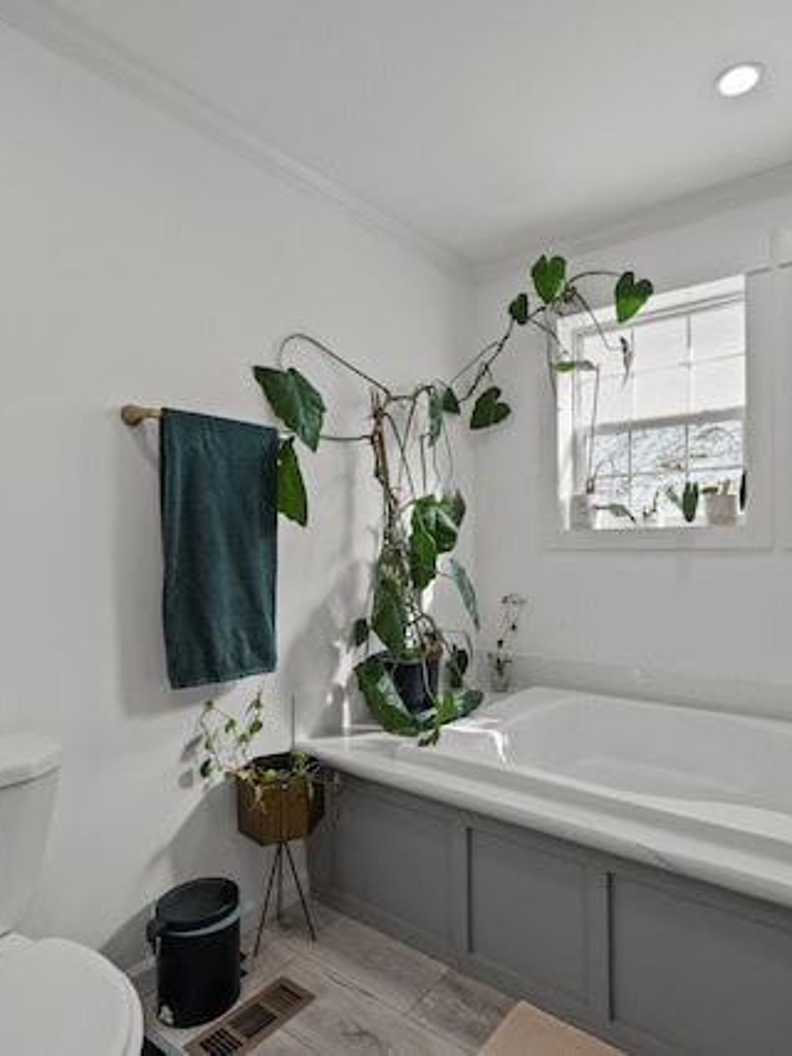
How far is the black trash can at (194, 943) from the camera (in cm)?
166.3
